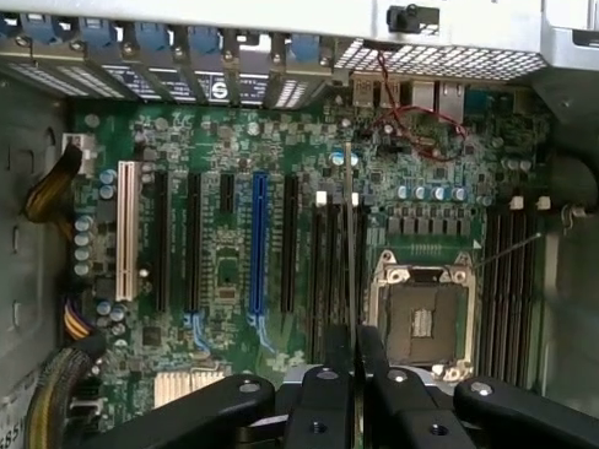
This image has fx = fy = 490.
Going by depth from the camera, is the socket at (422, 318) the nearer one relative to the spot at pixel (220, 96)? Write 1 for yes and 0 for no.
Answer: 0
which one closer to camera, the spot at pixel (588, 98) or the spot at pixel (61, 201)?
Answer: spot at pixel (588, 98)
How far off is the spot at pixel (102, 128) from whoever took this picture in meters? Number only.
Answer: 0.306
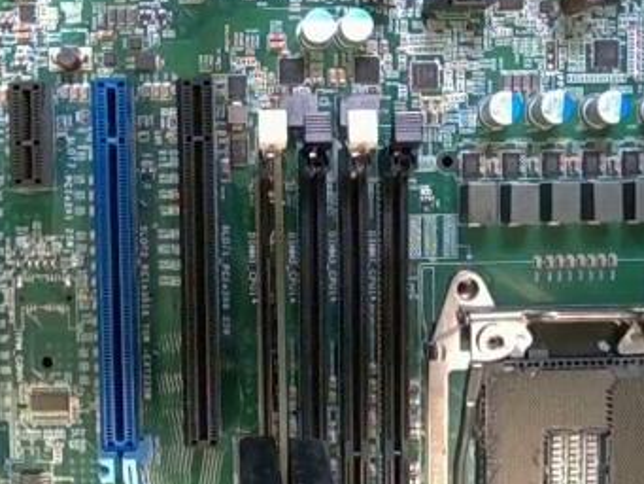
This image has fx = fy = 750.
How far off is the empty socket at (575, 454) from whoever took this picture in meters? Number only.
Answer: 0.201
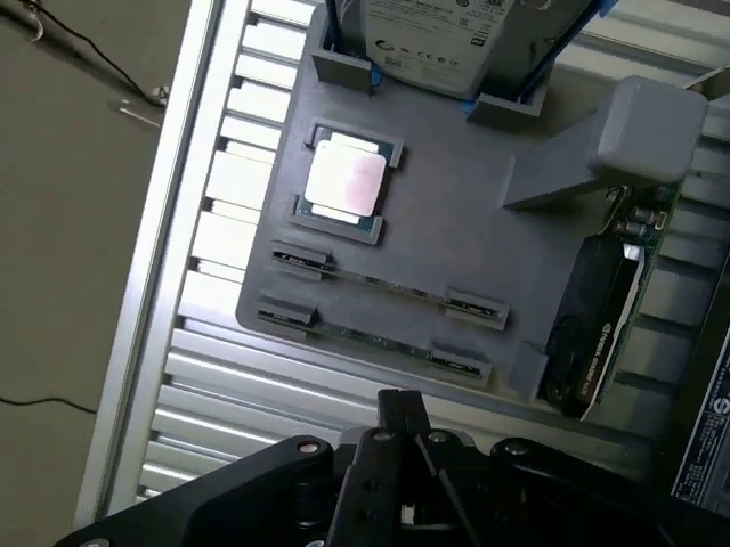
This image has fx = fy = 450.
How far off is the silver processor chip at (346, 182) from whoever took this picture in meters? Number only.
Answer: 0.265
